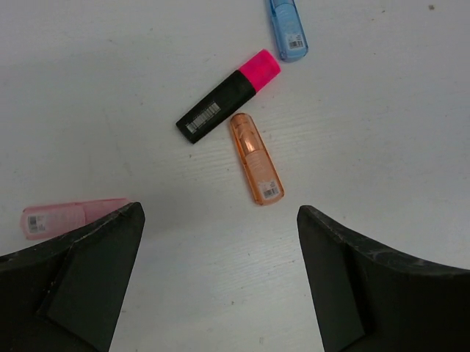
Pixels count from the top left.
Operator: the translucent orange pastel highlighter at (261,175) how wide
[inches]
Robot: 0.9 inches
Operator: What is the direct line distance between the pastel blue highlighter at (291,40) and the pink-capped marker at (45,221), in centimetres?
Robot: 26.0 centimetres
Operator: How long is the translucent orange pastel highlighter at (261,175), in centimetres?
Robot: 8.3 centimetres
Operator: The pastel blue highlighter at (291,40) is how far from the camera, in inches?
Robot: 10.2 inches
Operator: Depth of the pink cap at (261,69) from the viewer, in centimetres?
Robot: 25.3 centimetres
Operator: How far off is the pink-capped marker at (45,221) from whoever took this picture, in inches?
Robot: 8.9 inches
